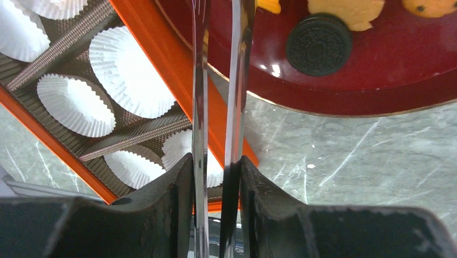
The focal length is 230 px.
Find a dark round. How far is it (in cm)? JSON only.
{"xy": [319, 42], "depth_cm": 16.1}
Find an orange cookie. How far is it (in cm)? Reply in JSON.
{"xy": [357, 12], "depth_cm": 14.6}
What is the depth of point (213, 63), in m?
0.190
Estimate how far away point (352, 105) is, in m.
0.188
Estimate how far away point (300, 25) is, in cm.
16.0
